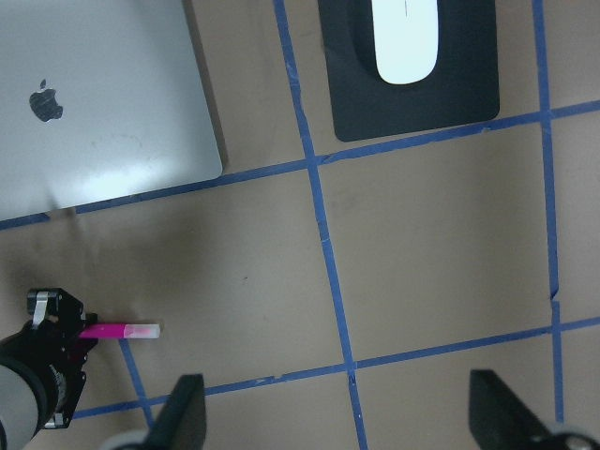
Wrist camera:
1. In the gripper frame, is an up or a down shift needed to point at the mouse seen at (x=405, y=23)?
up
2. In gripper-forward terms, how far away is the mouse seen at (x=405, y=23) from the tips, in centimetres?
25.2
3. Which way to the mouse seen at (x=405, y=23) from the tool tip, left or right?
right
